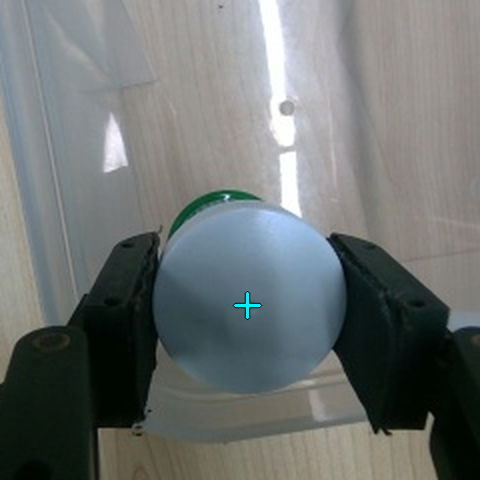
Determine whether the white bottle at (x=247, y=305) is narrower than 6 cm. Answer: yep
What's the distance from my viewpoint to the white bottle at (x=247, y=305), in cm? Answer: 8.4 cm
